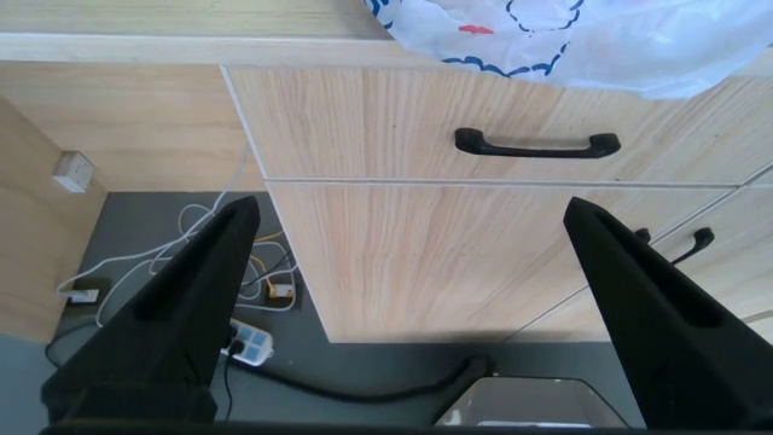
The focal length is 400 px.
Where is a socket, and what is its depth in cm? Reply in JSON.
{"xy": [73, 173], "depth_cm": 99.7}
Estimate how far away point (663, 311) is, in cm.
8.4
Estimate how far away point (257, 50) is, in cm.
23.4
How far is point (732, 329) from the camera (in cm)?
7.9
